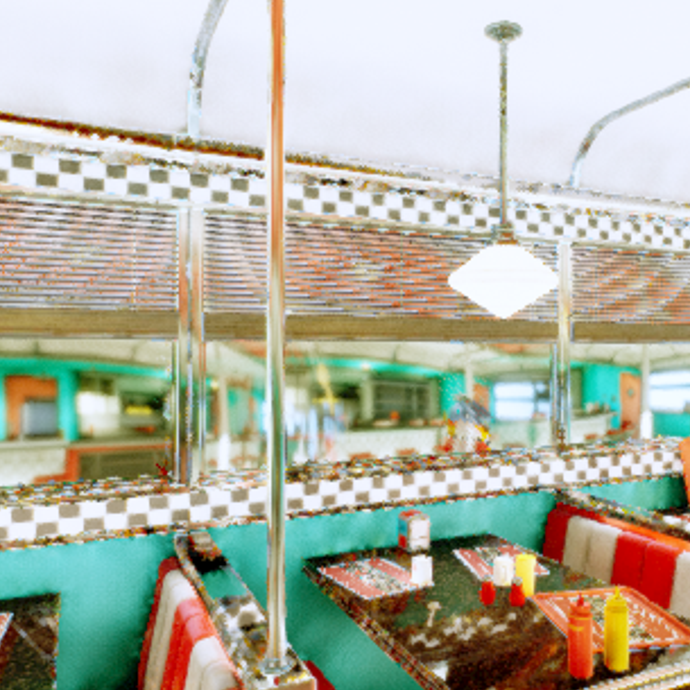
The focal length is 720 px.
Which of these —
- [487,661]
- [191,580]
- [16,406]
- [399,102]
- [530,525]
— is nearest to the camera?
[487,661]

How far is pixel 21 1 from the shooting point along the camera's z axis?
2.79 m

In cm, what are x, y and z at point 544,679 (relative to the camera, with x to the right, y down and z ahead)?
(59, 99, 205)

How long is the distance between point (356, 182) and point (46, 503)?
190cm

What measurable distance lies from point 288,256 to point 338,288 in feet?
0.96

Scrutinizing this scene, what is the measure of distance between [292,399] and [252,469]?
37 centimetres

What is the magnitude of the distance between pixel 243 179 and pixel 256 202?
0.37ft

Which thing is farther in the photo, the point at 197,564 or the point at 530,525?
the point at 530,525

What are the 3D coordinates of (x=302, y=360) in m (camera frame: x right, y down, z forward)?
(-0.18, 0.08, 3.53)

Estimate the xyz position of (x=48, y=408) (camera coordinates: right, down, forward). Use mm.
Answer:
(-1168, 261, 3205)

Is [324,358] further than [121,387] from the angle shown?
Yes

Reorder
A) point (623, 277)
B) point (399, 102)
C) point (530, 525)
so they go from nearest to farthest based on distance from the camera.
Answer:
point (399, 102), point (530, 525), point (623, 277)

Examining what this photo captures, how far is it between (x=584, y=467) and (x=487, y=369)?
2.78ft

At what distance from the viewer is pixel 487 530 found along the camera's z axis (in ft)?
12.5

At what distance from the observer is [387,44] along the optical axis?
293cm

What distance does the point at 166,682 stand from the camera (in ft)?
8.43

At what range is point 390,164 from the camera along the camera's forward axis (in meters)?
3.51

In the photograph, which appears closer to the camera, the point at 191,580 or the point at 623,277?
the point at 191,580

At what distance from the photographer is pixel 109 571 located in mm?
3232

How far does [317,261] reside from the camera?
11.7ft

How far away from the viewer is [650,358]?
4218mm

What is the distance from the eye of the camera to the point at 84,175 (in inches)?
127

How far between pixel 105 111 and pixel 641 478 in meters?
3.38
